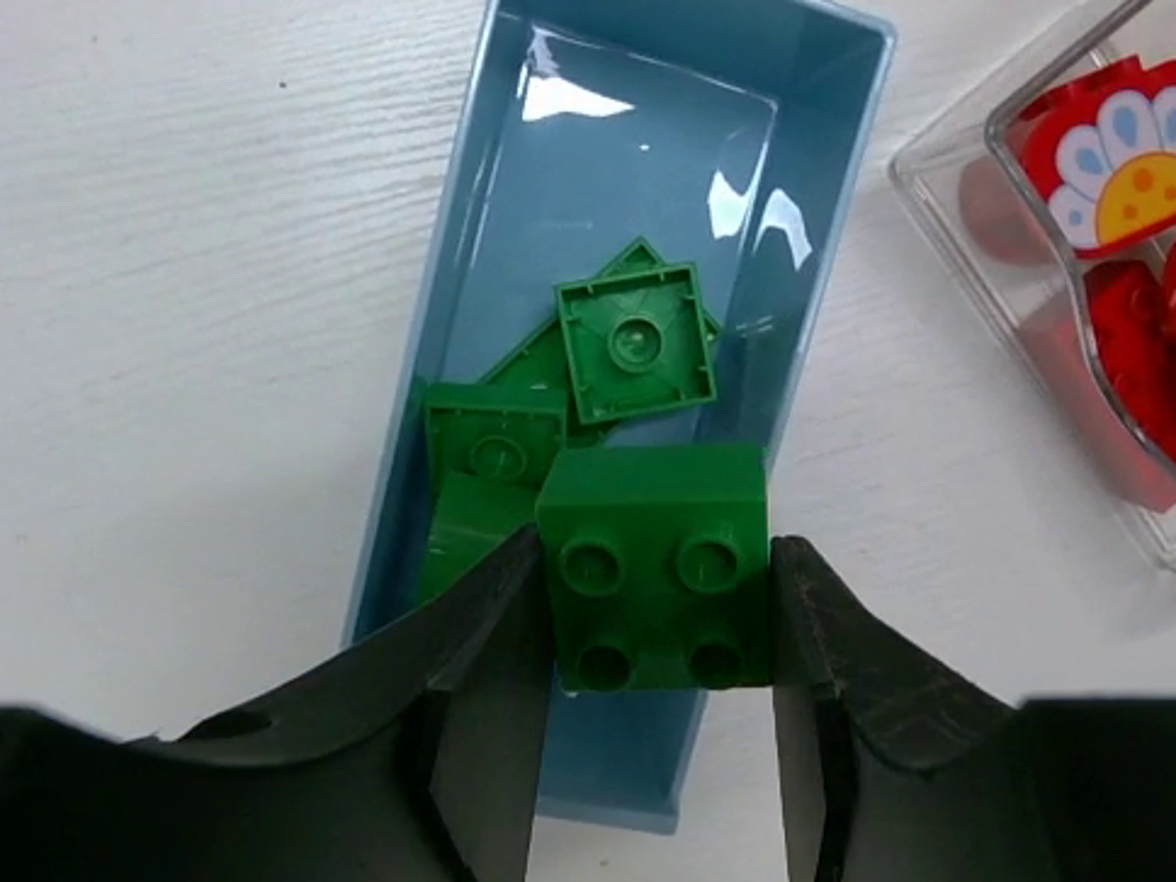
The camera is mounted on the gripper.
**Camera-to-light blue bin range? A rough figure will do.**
~9in.

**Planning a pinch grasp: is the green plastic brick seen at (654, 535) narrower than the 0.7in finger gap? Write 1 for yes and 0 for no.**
0

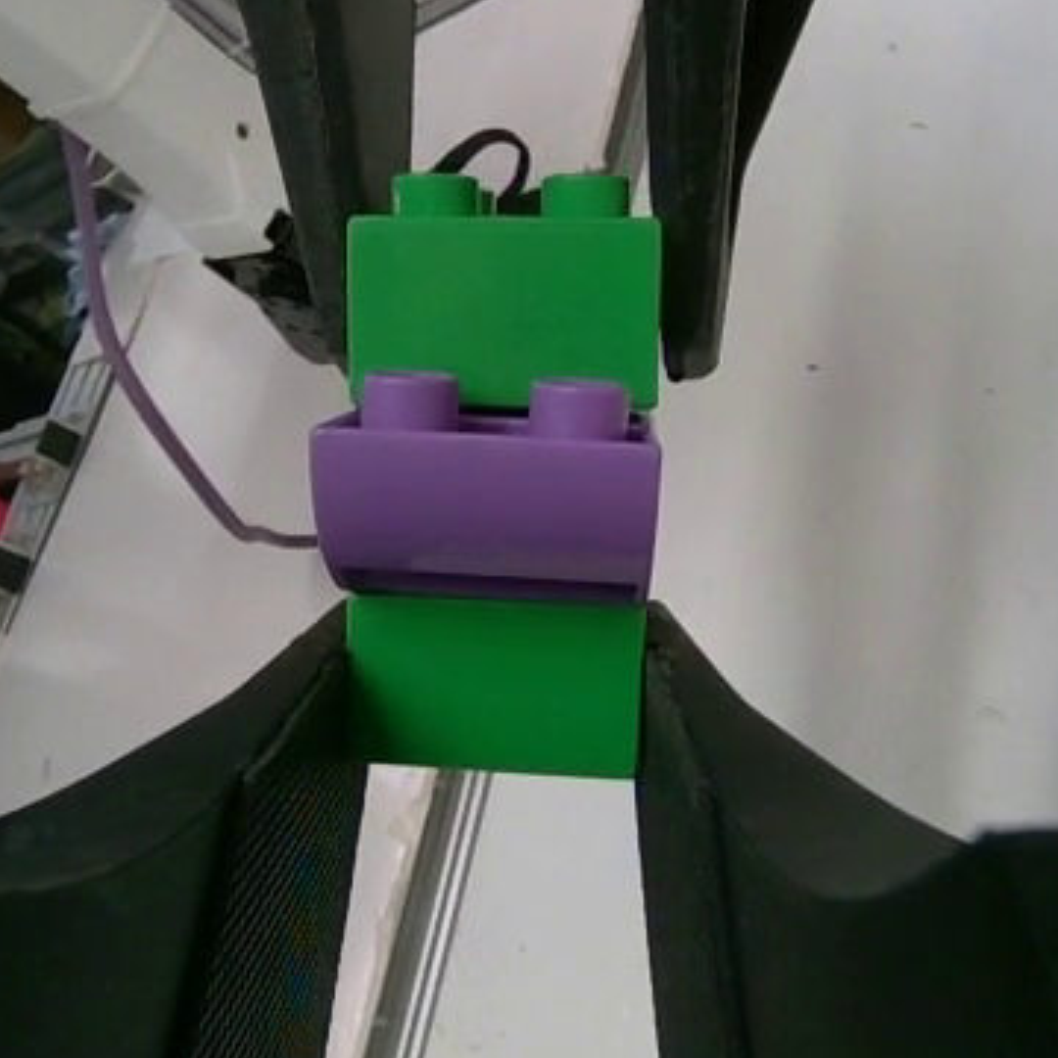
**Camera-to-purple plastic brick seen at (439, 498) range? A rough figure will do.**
~4in.

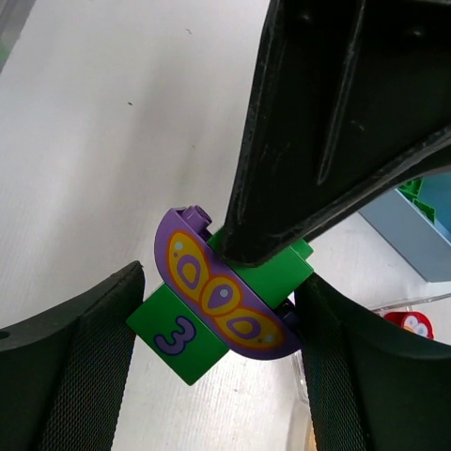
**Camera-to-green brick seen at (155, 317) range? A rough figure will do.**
~5in.

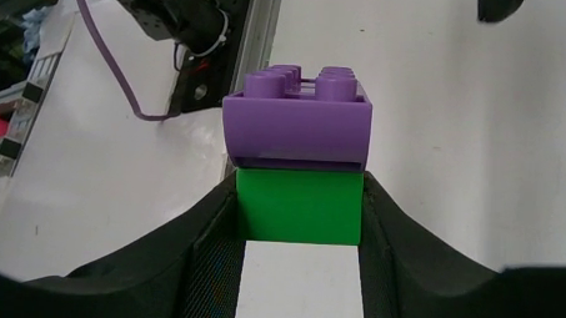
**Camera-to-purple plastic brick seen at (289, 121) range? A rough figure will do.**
~4in.

